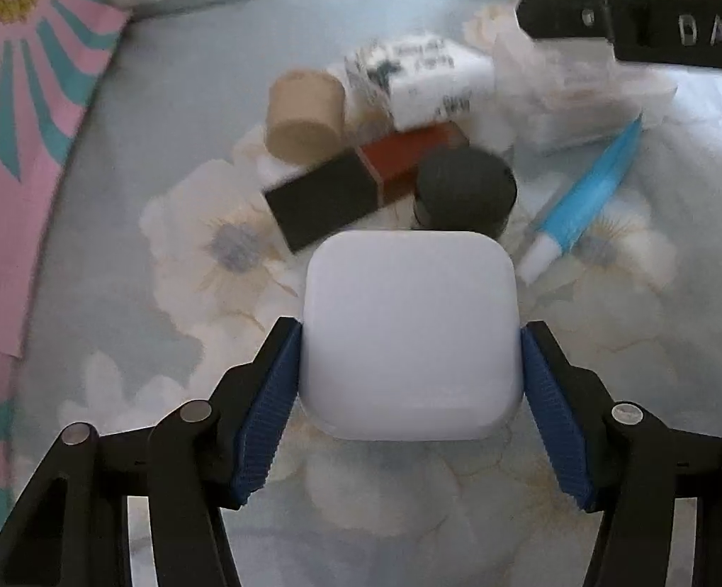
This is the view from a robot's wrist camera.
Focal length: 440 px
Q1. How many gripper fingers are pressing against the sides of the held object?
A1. There are two gripper fingers, one on each side.

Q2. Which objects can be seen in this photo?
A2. White rounded case, beige cylinder, white printed packet, black and red-brown box, dark round object, blue tube, clear container, gripper

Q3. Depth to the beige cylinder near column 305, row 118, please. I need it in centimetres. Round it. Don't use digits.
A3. eighteen centimetres

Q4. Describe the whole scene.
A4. A black gripper with blue pads holds a white, rounded-square object above a pale floral cloth. Behind it lies a cluster of small items, including a beige cylinder, a printed white packet, a dark and reddish box, a dark round object and a blue tapered tube. A pink and teal patterned item lies along the left edge.

